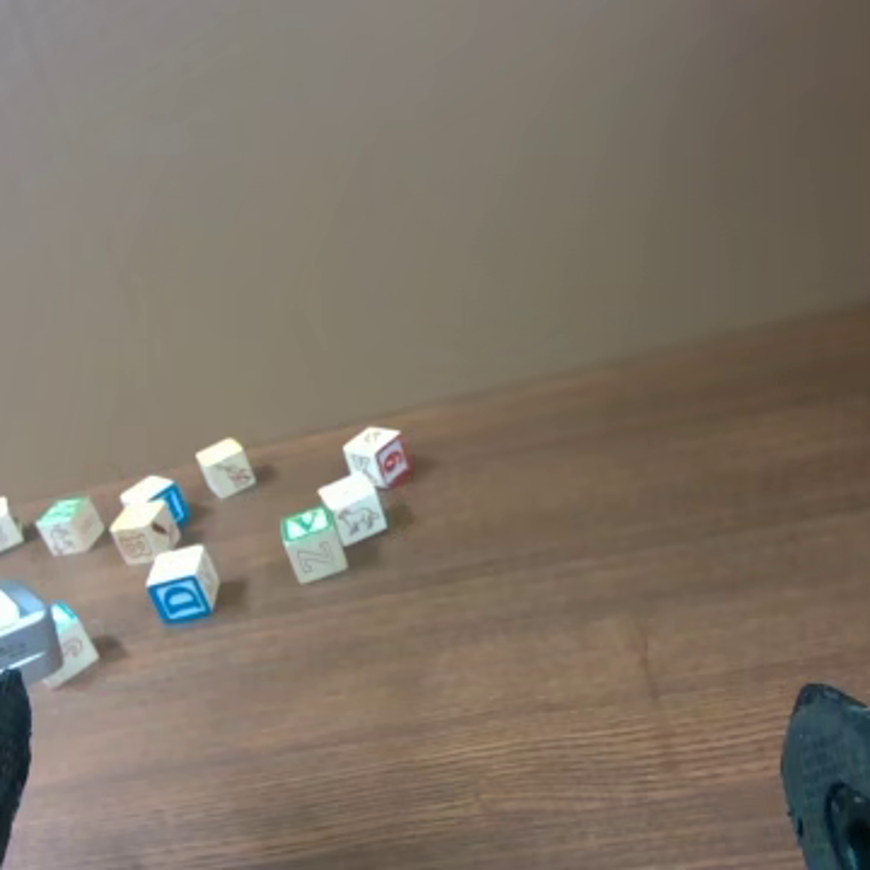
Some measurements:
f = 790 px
Input: Looking at the image, does the white cube at (349, 496) sit to the right of the end effector? Write 1 for yes and 0 for no.
Output: 0
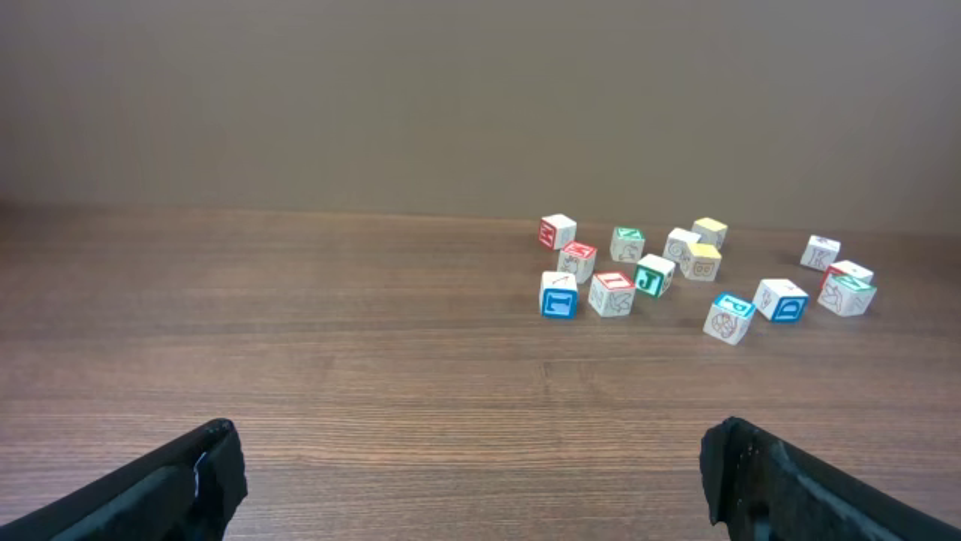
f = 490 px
Input: Looking at the image, does the white cube at (611, 286) sit to the right of the end effector? Write 1 for yes and 0 for no.
Output: 1
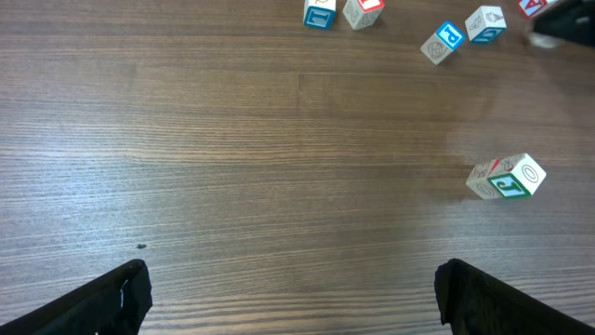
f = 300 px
Input: Looking at the image, does the white cube at (364, 14) sit to the right of the end effector? Write 1 for yes and 0 for no.
Output: 1
